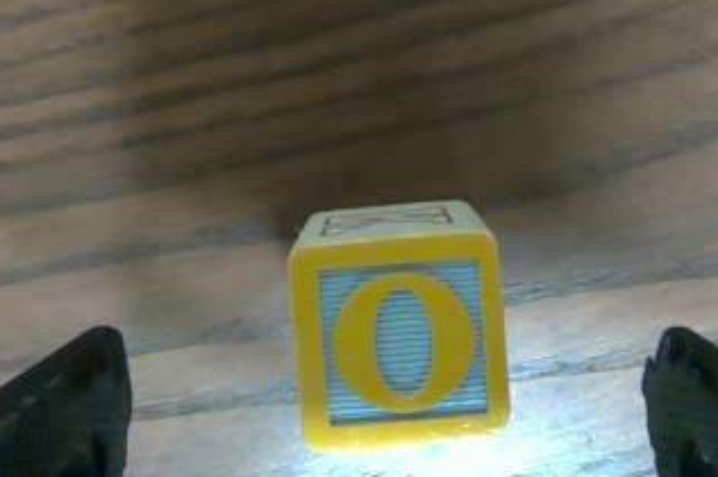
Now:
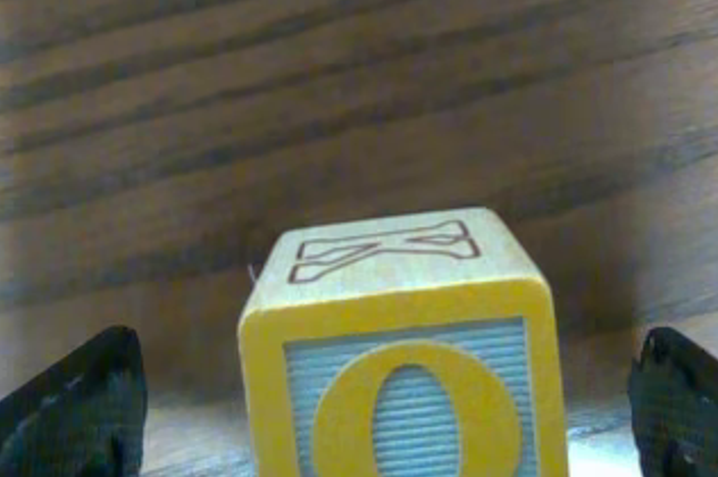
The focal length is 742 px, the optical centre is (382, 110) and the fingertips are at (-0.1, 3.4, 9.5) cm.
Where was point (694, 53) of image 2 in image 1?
[618, 92]
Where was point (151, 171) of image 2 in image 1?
[219, 165]
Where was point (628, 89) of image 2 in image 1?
[569, 117]
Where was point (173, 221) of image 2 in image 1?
[234, 202]
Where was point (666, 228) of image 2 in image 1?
[597, 222]
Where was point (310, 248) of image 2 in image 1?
[334, 220]
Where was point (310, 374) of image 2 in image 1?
[334, 294]
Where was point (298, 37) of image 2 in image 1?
[330, 72]
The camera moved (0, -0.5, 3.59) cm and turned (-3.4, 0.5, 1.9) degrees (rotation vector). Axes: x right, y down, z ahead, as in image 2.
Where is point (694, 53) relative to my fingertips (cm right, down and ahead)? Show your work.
Match in image 1: (618, 92)
Lens distortion: small
Without the rotation = (618, 92) rotated by (3.4, -0.5, -1.9) degrees = (610, 40)
Shift in x = 610 − 694 = -84 px
Pixels from centre = 610 − 382 = 228 px
Depth = (focal length × move right − pixels from centre × move ahead) / shift = (742 × 0 − 228 × 3.59) / (-84) = (0 − 818.52) / (-84) = -818.52 / (-84) = 9.7 cm
Right of the camera = (x − centre x) × depth / focal length = (694 − 382) × 9.7 / 742 = 4.1 cm
Down from the camera = (y − centre y) × depth / focal length = (53 − 110) × 9.7 / 742 = -0.7 cm
Offset = (right, down, depth) − fingertips = (4.1, -0.7, 9.7) − (-0.1, 3.4, 9.5) = (4.2, -4.1, 0.2) cm
Between the fingers? no
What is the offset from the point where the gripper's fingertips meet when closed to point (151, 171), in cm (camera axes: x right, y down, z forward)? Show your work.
Match in image 1: (219, 165)
Lens distortion: small
Without the rotation = (219, 165) rotated by (3.4, -0.5, -1.9) degrees = (214, 126)
Shift in x = 214 − 151 = 63 px
Pixels from centre = 214 − 382 = -168 px
Depth = (focal length × move right − pixels from centre × move ahead) / shift = (742 × 0 − (-168) × 3.59) / 63 = (0 − (-603.12)) / 63 = 603.12 / 63 = 9.6 cm
Right of the camera = (x − centre x) × depth / focal length = (151 − 382) × 9.6 / 742 = -3.0 cm
Down from the camera = (y − centre y) × depth / focal length = (171 − 110) × 9.6 / 742 = 0.8 cm
Offset = (right, down, depth) − fingertips = (-3.0, 0.8, 9.6) − (-0.1, 3.4, 9.5) = (-2.9, -2.6, 0.1) cm
Between the fingers? no
